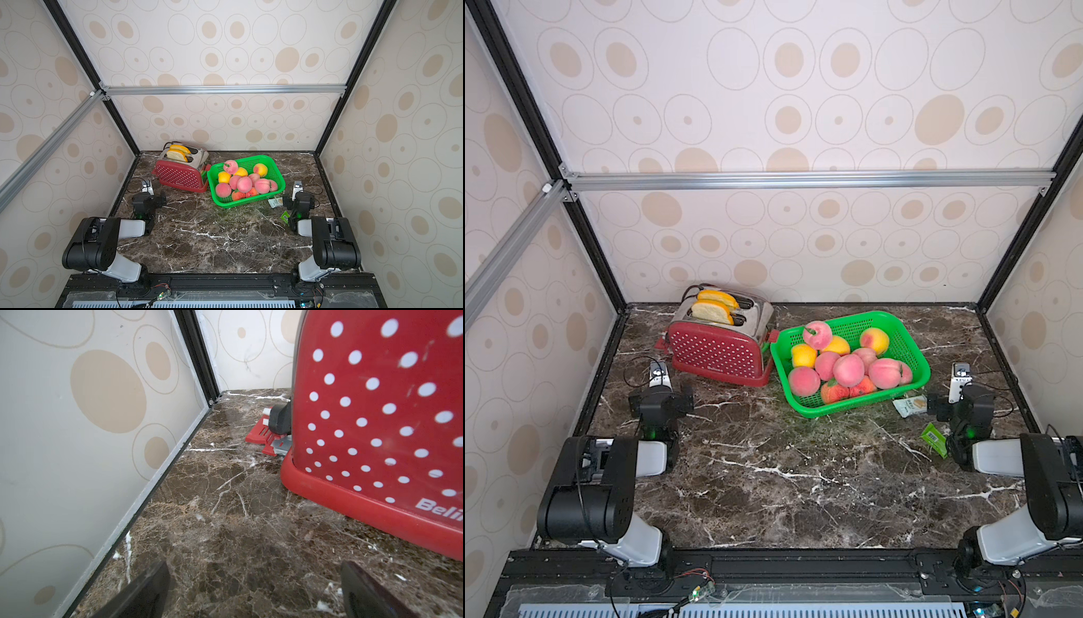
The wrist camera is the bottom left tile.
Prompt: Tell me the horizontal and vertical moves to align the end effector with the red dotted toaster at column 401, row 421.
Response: The gripper is lined up with the red dotted toaster at column 401, row 421 once it moves 3.4 in right and 2.5 in up.

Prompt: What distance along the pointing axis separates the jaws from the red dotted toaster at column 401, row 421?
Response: The red dotted toaster at column 401, row 421 lies ahead of the gripper tips, along the gripper axis, by 1.7 in.

